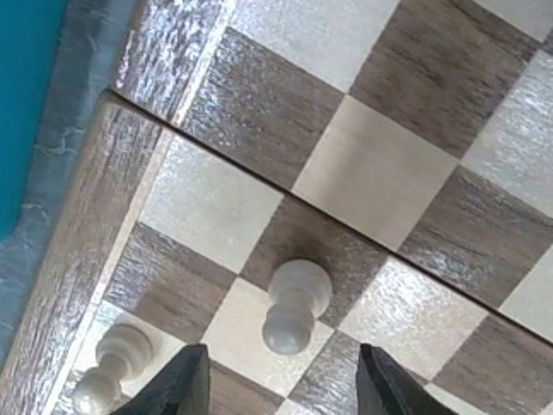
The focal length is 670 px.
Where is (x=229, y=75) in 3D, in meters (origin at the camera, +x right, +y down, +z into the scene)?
(-0.011, -0.030, 0.159)

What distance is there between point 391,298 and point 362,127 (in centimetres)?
4.6

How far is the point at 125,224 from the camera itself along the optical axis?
18.0 cm

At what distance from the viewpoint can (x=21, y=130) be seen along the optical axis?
0.630 feet

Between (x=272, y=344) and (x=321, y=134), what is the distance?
5.2 centimetres

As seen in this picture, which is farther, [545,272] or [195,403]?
[545,272]

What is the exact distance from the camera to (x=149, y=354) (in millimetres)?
194

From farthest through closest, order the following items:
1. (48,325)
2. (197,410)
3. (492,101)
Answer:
(48,325), (492,101), (197,410)

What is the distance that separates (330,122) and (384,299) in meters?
0.049

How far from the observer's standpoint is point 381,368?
12.4 cm

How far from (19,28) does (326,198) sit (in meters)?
0.085

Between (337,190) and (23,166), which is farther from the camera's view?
(23,166)

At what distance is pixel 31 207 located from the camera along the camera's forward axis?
8.45 inches

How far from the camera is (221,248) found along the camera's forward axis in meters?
0.177

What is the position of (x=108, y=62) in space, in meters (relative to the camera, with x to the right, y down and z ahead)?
(-0.046, -0.040, 0.190)

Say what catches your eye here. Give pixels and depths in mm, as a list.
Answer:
- cream pawn (297, 306): 164 mm

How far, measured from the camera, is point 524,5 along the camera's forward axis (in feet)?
0.465

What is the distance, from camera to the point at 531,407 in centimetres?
17.8
